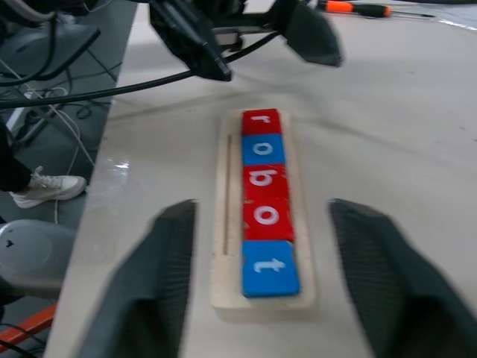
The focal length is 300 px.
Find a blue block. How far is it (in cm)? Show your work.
Position in the image: (269, 275)
Edge pixels: (271, 241), (271, 296)
Apparent size = 296 - 241 = 55 px
True size ~ 3.2 cm
Distance = focal length * true size / apparent size = 300 * 3.2 / 55 = 17.5 cm
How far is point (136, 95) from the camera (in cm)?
30.3
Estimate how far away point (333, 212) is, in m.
0.097
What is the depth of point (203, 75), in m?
0.149
